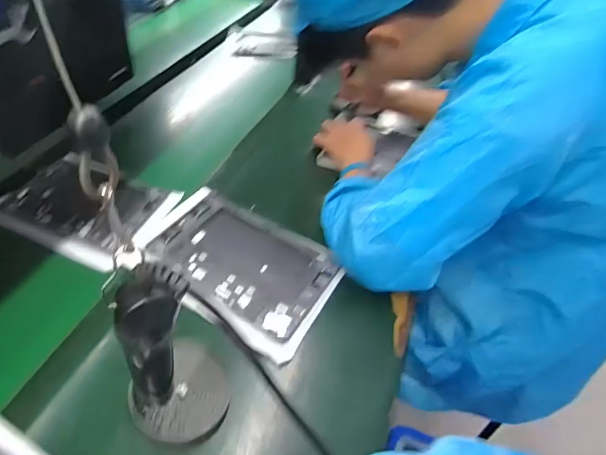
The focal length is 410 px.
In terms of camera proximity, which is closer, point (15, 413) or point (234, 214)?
point (15, 413)

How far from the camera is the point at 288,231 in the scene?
66.7 cm

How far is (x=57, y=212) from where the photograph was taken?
0.638 metres

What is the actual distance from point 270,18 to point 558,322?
4.253 ft

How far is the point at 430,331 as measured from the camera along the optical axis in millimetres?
747

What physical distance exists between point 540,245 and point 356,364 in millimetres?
289

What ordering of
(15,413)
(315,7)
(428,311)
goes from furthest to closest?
(428,311)
(315,7)
(15,413)

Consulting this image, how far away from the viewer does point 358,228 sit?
54.6 centimetres

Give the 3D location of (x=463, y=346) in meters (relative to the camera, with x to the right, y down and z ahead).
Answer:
(0.247, 0.191, 0.711)

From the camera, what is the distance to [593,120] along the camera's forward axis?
45.5 cm

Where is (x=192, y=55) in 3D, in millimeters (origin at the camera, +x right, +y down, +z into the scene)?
(-322, -496, 1143)

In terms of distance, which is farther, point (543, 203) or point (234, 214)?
point (234, 214)

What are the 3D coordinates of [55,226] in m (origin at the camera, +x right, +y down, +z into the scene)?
(-0.408, -0.001, 0.616)

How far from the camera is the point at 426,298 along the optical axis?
0.747m

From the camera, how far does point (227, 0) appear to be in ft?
5.198

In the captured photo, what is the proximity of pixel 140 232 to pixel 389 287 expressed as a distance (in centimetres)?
37.6

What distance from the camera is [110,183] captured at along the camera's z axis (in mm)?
169

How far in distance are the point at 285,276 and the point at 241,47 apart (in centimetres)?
85.0

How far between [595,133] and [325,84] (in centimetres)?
66.0

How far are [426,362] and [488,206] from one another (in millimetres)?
346

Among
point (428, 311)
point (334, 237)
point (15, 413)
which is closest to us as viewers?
point (15, 413)

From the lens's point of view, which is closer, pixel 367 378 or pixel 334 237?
pixel 367 378

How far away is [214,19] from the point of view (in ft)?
4.985
